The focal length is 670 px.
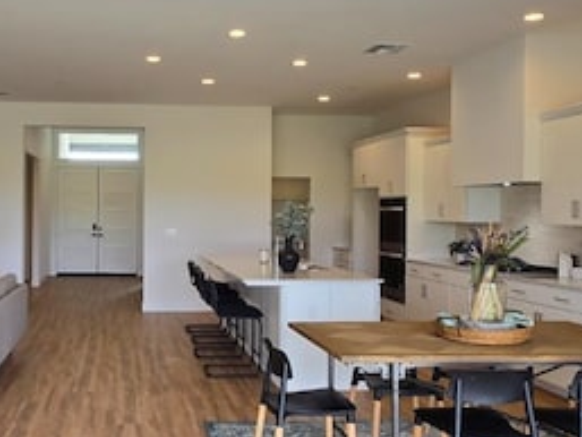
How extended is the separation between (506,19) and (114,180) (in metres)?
8.98

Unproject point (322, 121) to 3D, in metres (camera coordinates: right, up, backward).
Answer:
(0.41, 1.52, -10.71)

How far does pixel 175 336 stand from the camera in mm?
7369

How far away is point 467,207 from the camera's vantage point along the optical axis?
283 inches

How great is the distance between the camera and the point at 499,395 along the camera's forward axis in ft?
10.1

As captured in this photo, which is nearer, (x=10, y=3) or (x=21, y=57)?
(x=10, y=3)

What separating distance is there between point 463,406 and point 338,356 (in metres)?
0.57

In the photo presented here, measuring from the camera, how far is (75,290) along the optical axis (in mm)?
10714

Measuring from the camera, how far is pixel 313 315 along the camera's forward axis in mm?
5252

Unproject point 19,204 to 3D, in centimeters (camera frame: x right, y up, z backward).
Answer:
(-375, 19, -870)

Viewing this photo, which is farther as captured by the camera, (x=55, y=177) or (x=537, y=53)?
(x=55, y=177)

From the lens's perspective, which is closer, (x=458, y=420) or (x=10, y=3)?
(x=458, y=420)

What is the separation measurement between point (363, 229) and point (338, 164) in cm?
134

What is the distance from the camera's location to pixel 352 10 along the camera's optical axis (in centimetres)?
493

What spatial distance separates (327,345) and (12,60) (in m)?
4.57

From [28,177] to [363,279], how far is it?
265 inches

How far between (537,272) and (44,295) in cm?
701

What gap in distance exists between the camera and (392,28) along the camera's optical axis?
18.1 ft

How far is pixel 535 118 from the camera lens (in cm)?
607

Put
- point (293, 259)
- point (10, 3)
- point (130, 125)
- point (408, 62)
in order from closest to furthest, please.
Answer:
1. point (10, 3)
2. point (293, 259)
3. point (408, 62)
4. point (130, 125)

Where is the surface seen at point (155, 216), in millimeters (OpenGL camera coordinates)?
(-1919, 32, -9122)

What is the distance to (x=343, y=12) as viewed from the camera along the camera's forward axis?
195 inches

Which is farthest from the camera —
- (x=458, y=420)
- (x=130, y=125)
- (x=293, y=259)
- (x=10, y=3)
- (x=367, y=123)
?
(x=367, y=123)
